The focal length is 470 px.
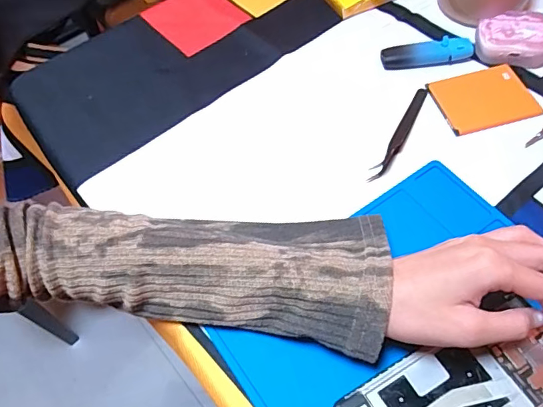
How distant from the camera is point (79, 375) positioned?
3.553 feet

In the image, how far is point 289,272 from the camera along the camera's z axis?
0.285 m

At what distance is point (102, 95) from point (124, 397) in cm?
81.3

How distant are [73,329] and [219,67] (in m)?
0.895

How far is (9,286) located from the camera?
0.305 metres

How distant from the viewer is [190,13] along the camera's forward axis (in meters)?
0.520

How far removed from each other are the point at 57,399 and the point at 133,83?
89.6cm

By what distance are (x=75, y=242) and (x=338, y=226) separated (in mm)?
182

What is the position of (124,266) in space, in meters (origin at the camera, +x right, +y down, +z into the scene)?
(-0.096, 0.041, 0.304)

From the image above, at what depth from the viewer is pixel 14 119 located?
508 mm

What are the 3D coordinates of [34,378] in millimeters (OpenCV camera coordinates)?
(-558, 413, 1086)

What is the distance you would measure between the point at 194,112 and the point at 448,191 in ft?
0.766

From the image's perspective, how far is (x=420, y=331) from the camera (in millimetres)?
268

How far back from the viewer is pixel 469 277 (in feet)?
0.850

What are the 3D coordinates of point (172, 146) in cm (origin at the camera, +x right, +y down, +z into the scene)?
(-9.3, -5.3, 44.3)

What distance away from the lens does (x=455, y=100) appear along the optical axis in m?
0.420

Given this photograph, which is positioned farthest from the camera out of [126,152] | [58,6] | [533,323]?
[58,6]

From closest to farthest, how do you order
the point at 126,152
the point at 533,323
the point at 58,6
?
1. the point at 533,323
2. the point at 126,152
3. the point at 58,6

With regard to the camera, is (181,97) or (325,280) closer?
(325,280)

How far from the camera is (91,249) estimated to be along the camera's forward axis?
0.308 m

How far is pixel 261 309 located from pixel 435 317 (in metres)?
0.107

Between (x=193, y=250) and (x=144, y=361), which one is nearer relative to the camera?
(x=193, y=250)

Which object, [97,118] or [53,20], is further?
[53,20]
